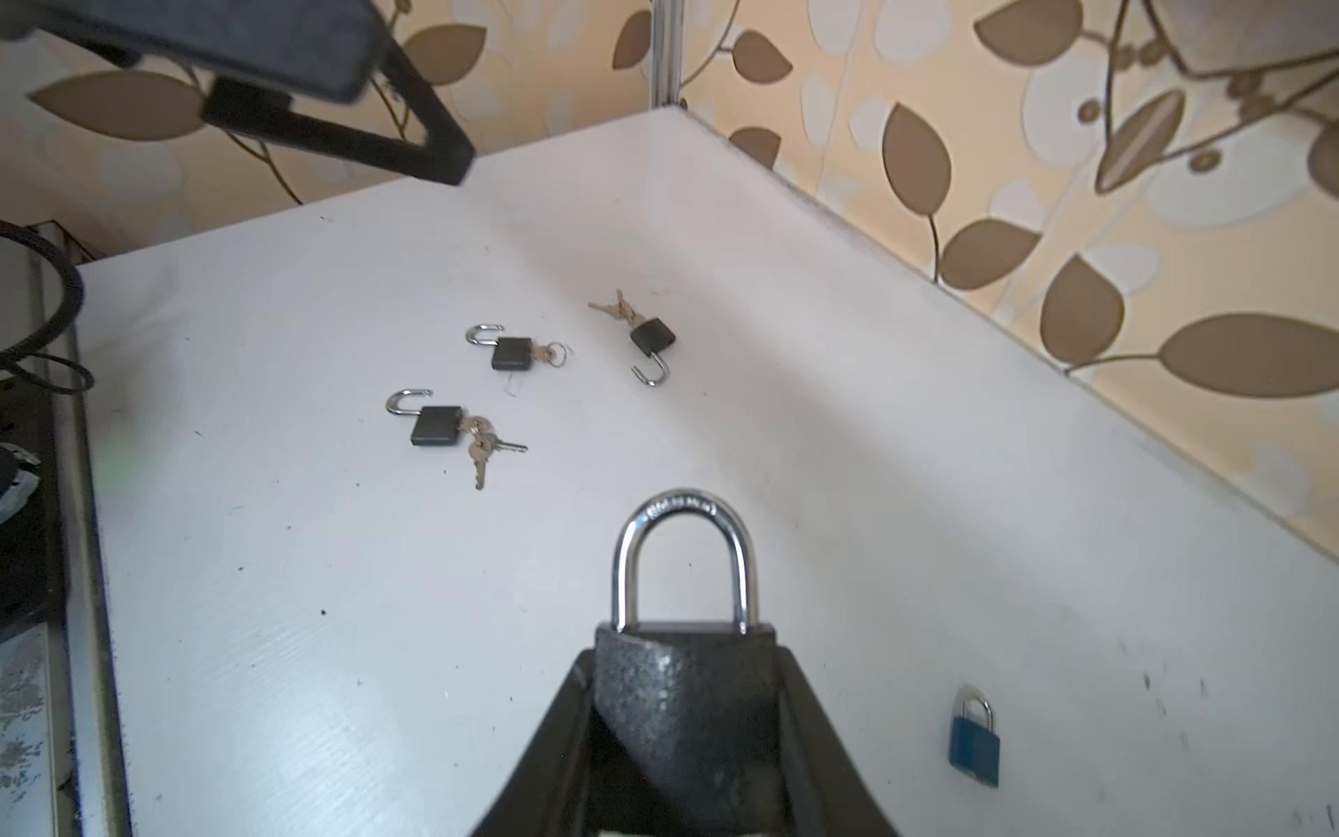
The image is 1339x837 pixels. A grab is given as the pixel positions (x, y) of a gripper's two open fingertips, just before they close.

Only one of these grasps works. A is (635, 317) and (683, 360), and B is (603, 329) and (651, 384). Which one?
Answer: A

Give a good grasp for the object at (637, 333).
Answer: [[633, 320], [676, 363]]

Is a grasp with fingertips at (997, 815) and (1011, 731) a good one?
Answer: No

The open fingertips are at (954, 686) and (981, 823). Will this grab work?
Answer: Yes

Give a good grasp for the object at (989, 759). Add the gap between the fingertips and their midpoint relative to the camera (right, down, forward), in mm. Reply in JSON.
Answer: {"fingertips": [[931, 732], [1011, 766]], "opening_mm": 46, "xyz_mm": [166, 187, 274]}

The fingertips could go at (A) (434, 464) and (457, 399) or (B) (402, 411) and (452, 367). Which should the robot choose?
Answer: A

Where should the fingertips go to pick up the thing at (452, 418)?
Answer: [[443, 460], [456, 401]]

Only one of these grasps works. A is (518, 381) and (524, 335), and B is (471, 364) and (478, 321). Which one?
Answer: A

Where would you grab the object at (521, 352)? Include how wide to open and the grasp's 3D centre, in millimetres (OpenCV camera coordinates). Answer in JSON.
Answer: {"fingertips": [[481, 389], [544, 331]], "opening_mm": 78, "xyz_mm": [-150, -40, 410]}

